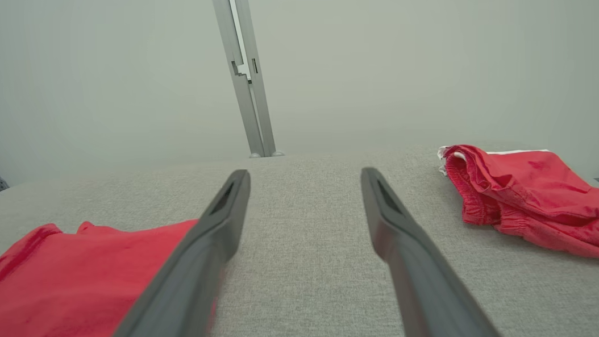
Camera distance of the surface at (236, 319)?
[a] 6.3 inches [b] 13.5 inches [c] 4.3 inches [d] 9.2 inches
[d] 9.2 inches
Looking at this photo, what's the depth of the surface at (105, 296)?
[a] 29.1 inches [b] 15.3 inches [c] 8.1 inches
[c] 8.1 inches
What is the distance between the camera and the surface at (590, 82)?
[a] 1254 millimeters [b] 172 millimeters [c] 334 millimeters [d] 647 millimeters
[d] 647 millimeters
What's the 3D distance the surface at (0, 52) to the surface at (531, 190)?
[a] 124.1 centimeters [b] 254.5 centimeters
[a] 124.1 centimeters
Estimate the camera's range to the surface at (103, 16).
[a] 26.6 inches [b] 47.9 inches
[a] 26.6 inches
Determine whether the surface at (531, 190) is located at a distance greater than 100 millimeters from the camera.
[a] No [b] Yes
[b] Yes
